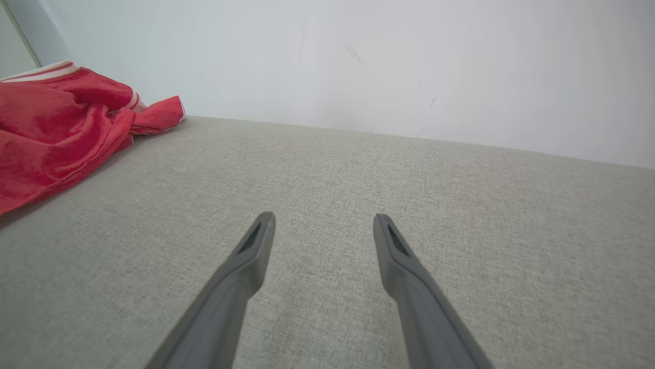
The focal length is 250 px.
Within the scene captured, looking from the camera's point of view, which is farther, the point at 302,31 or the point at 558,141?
the point at 302,31

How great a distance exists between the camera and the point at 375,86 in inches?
19.04

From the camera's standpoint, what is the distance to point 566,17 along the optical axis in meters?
0.326

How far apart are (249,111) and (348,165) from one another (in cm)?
48.2

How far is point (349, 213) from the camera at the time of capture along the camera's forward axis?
0.606 feet

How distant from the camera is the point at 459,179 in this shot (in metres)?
0.217

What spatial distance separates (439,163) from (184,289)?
9.09 inches

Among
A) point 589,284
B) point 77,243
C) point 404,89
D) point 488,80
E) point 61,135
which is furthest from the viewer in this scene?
point 404,89

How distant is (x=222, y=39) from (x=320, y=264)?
0.607 metres

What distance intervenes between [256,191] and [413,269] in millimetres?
163

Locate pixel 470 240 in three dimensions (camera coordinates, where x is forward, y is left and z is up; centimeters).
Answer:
(15.9, -9.2, -3.6)

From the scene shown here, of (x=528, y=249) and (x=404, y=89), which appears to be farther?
(x=404, y=89)

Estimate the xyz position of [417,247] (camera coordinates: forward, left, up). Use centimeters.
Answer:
(15.6, -5.7, -3.9)

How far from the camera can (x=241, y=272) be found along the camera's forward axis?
0.252 feet

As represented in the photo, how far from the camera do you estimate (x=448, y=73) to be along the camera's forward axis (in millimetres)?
424

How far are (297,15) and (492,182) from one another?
455 millimetres

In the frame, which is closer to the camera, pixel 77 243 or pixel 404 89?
pixel 77 243

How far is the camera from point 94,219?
20.6 cm

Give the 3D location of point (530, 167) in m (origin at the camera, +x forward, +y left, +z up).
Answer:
(0.232, -0.193, 0.016)

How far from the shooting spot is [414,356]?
2.53 inches

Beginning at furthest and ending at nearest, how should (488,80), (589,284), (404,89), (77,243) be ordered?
(404,89)
(488,80)
(77,243)
(589,284)

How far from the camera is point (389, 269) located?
84 mm

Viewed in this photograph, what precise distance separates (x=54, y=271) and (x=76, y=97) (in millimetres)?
233
